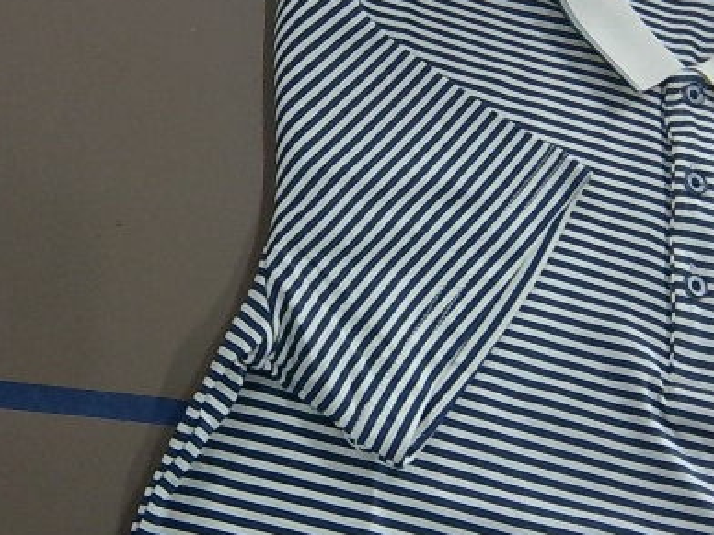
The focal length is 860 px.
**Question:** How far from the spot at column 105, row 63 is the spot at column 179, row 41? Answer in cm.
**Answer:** 3.5

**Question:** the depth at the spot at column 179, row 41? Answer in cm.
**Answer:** 37.1

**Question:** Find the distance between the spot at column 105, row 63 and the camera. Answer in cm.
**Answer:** 35.8

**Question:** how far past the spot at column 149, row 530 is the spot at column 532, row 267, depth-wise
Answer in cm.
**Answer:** 7.2

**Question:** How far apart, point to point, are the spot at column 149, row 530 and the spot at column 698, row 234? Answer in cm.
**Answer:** 27.2

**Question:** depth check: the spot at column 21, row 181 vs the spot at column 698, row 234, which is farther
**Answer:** spot at column 698, row 234

